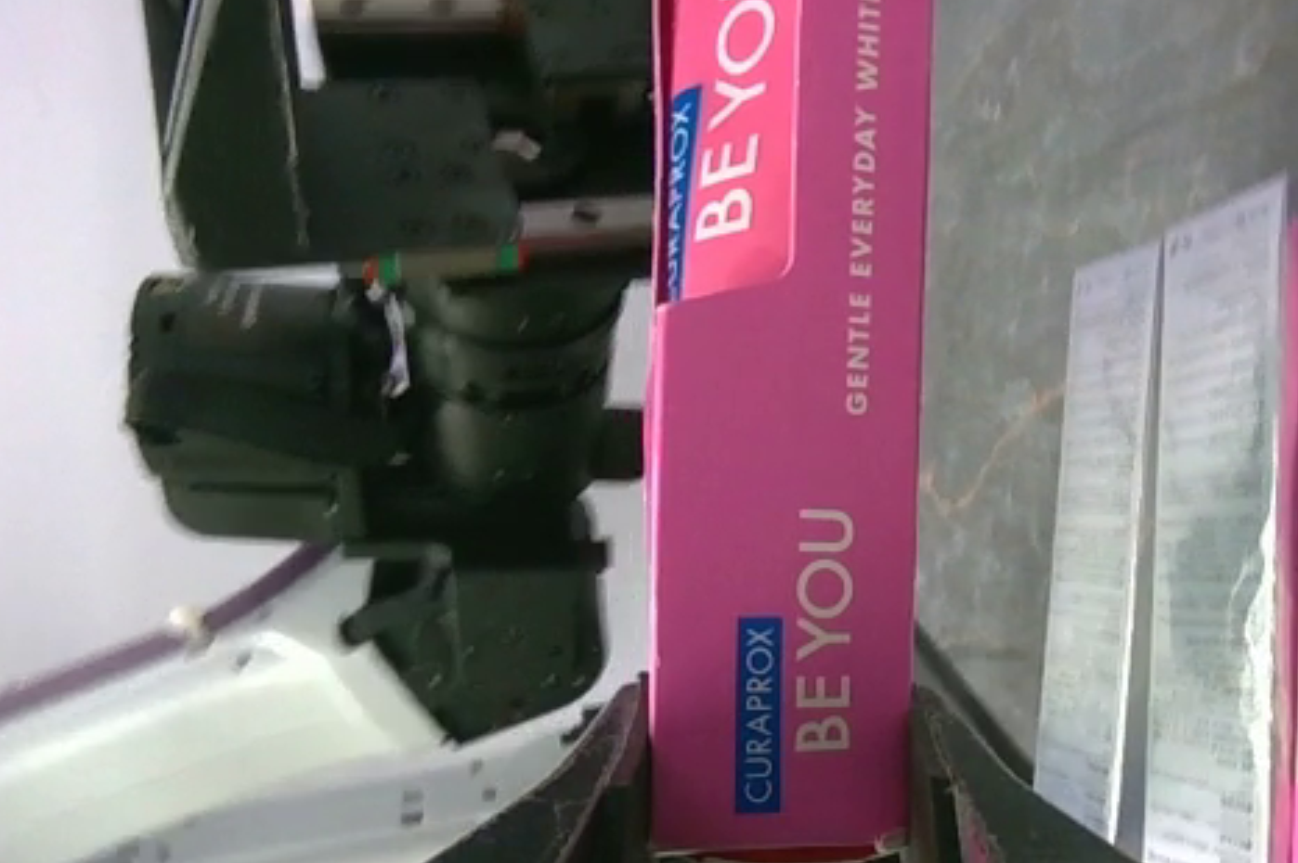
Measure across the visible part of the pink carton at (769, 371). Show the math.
Actual size ≈ 3.0 cm
Edge pixels: (652, 368), (916, 375)
Size in pixels = √((916 - 652)² + (375 - 368)²) = 264 px
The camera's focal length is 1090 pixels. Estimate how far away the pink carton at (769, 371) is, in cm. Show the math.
Depth = focal length · actual size / size in pixels = 1090 · 3.0 / 264 = 12.4 cm
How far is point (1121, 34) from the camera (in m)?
0.378
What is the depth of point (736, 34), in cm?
12.9
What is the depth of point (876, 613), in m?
0.124
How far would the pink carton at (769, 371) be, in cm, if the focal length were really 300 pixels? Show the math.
Depth = focal length · actual size / size in pixels = 300 · 3.0 / 264 = 3.4 cm
